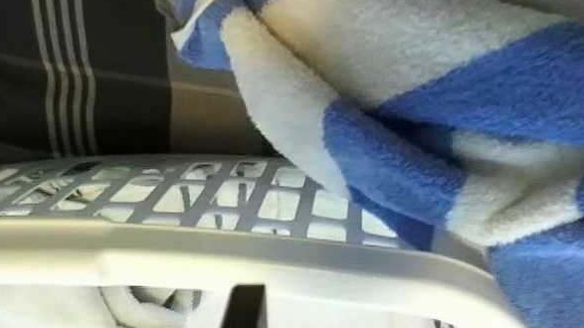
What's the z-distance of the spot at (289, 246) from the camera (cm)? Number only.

35.7

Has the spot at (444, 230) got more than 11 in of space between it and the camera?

yes

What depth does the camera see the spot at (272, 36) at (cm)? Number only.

36.7

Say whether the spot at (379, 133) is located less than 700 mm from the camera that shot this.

yes

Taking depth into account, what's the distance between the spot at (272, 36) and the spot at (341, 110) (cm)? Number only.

5.5

